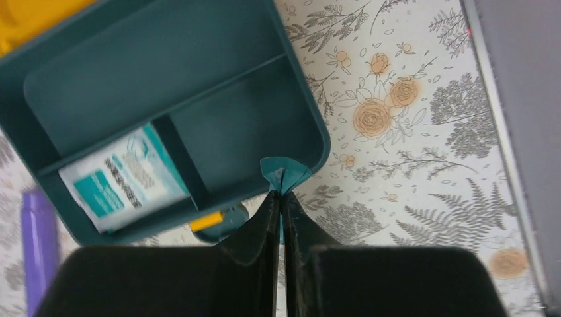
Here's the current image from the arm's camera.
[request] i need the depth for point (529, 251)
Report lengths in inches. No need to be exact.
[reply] 13 in
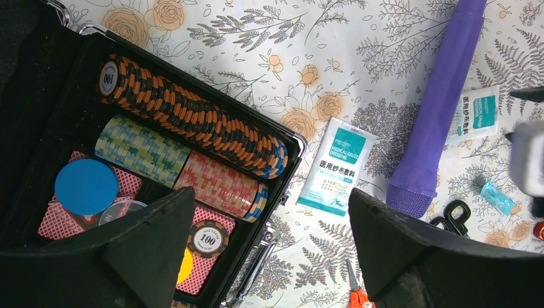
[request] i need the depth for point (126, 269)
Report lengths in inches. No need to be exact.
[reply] 3 in
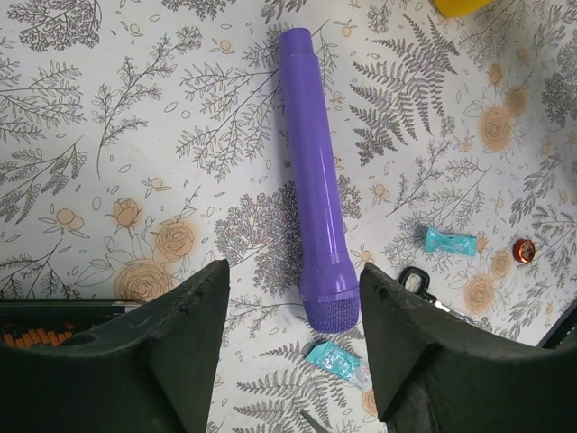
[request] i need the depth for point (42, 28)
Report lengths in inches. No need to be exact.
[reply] 10 in
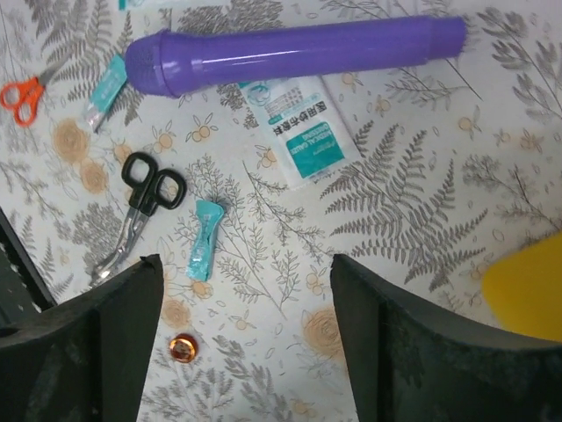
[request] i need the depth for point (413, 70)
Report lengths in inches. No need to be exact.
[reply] 11 in
